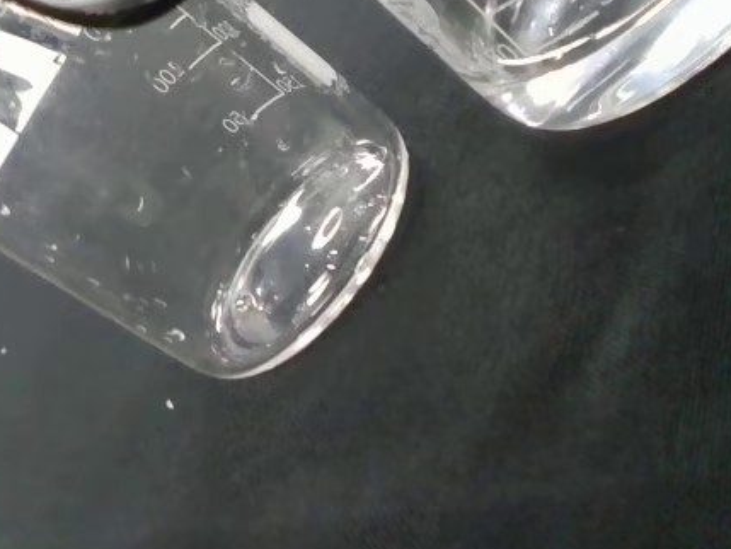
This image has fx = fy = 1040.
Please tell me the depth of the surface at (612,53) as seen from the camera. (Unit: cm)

14 cm.

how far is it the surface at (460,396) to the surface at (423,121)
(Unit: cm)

7 cm.

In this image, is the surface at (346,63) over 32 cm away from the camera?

No.

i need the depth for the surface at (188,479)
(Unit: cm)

19 cm.

